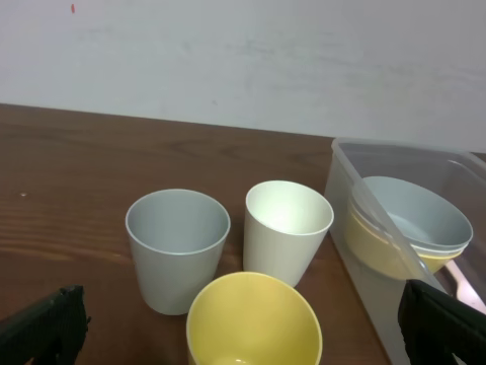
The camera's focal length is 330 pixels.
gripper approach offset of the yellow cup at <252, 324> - 0.090 metres.
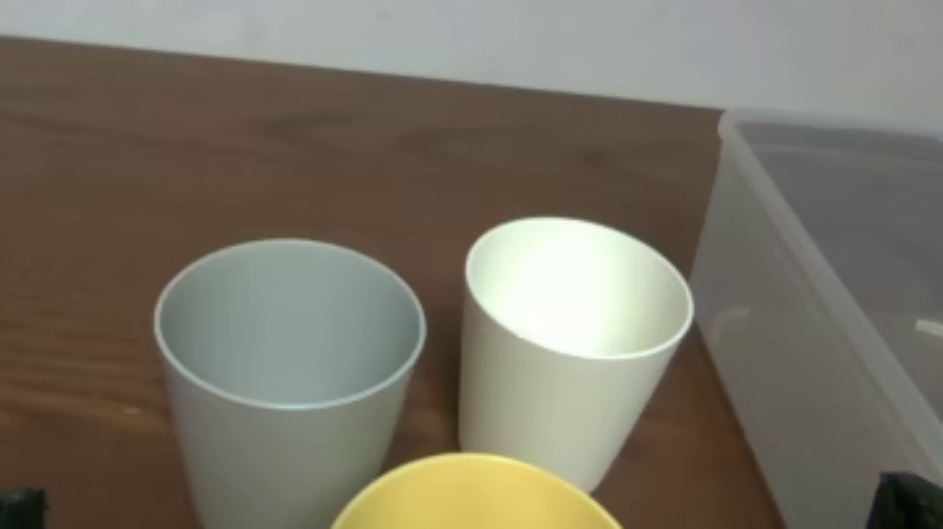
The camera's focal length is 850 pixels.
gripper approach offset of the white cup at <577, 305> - 0.205 metres.
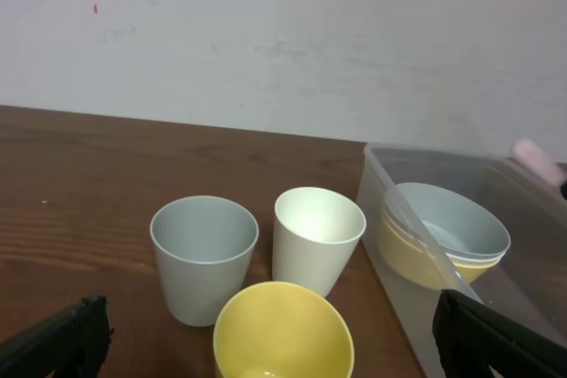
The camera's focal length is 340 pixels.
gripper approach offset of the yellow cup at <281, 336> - 0.090 metres.
